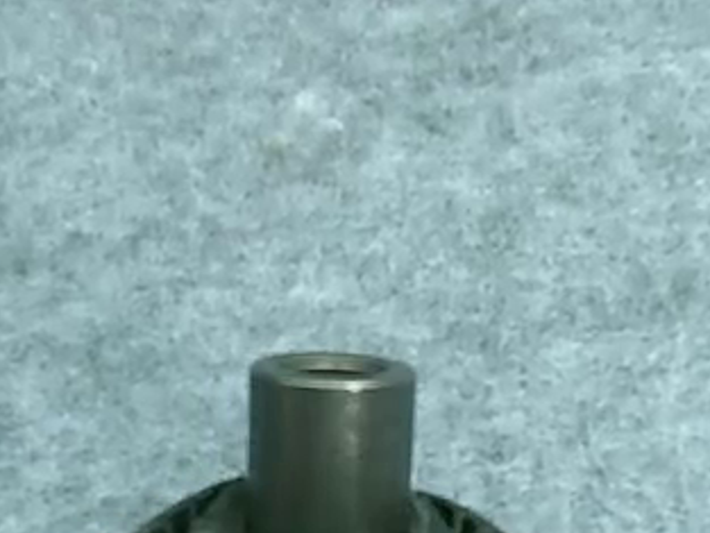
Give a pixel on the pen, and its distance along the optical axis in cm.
I'd need a view that shows the pen, and this one doesn't.
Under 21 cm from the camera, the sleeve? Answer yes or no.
Yes
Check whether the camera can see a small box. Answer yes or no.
No
